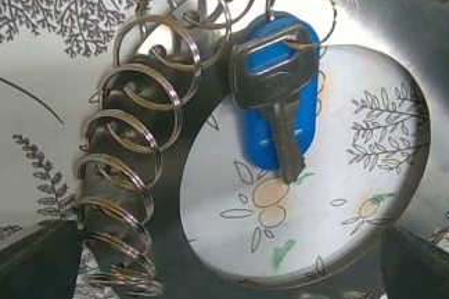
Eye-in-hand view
The actual length of the blue-headed key seen at column 273, row 68 is close to five centimetres.
The blue-headed key seen at column 273, row 68 and the blue tag seen at column 261, row 151 are three centimetres apart.
